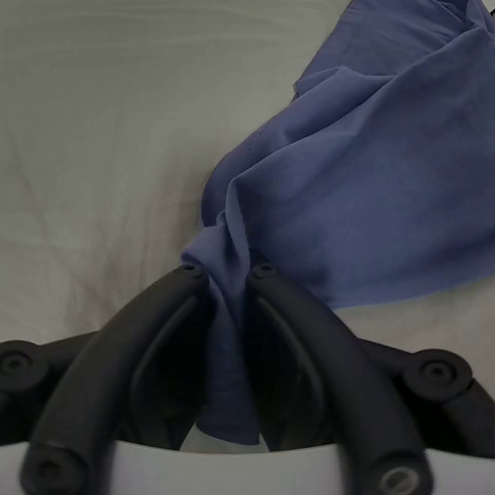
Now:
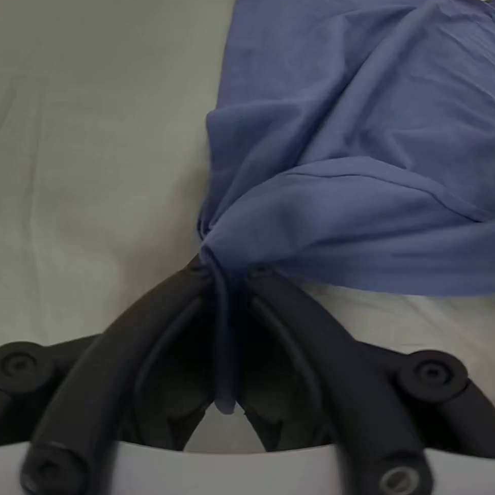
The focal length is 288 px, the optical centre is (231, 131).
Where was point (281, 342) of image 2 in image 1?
on the gripper
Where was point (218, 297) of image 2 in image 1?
on the gripper
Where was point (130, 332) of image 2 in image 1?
on the gripper
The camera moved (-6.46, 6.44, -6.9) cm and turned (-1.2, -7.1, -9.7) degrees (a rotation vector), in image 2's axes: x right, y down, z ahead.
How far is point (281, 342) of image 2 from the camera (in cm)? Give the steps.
In image 1: it moves with the camera, so can't triangulate
Depth by eye ~ 6.1 cm
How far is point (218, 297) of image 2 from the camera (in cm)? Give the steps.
In image 1: it moves with the camera, so can't triangulate
Depth by eye ~ 8.9 cm
